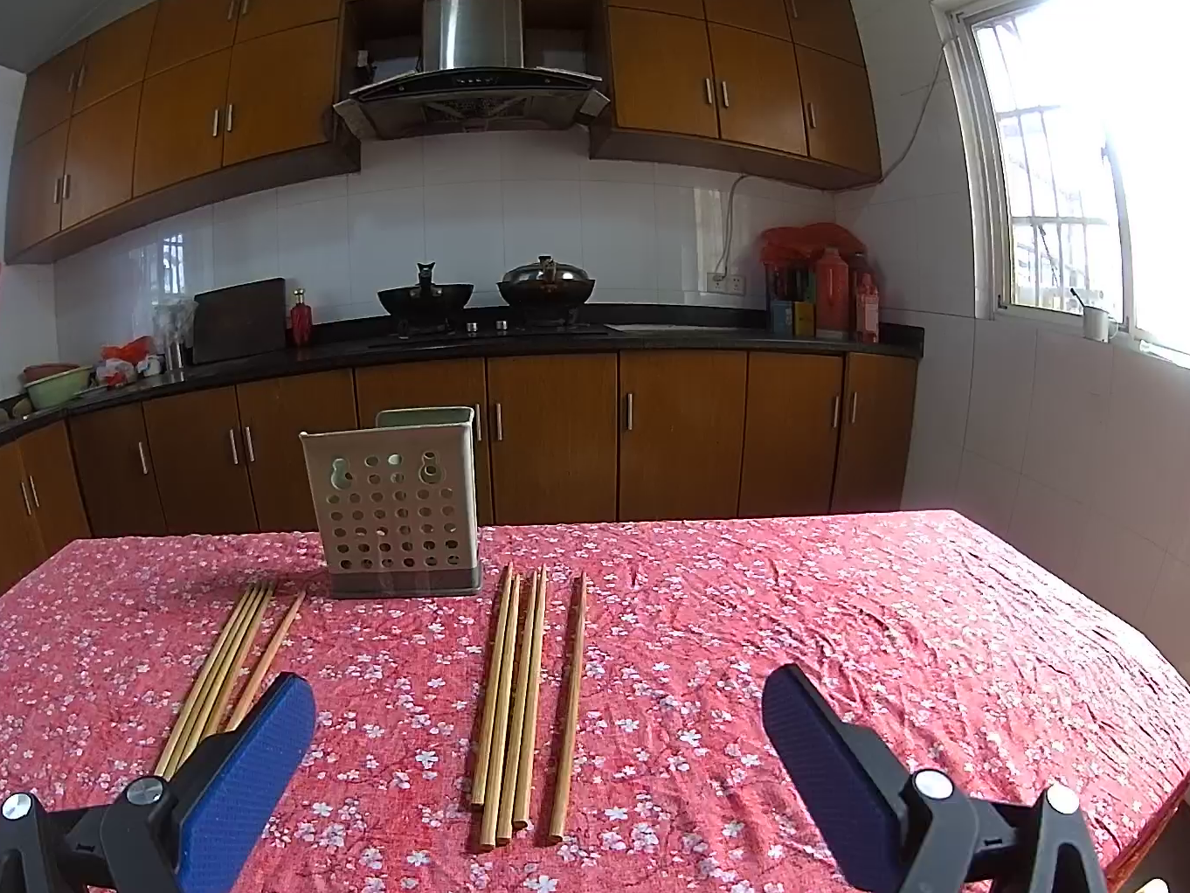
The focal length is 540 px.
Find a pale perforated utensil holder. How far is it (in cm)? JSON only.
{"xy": [397, 502], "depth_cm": 41.0}
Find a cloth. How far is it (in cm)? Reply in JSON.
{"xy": [891, 651], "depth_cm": 33.5}
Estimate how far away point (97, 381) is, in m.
1.669
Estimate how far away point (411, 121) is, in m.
1.509
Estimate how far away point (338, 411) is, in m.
1.481
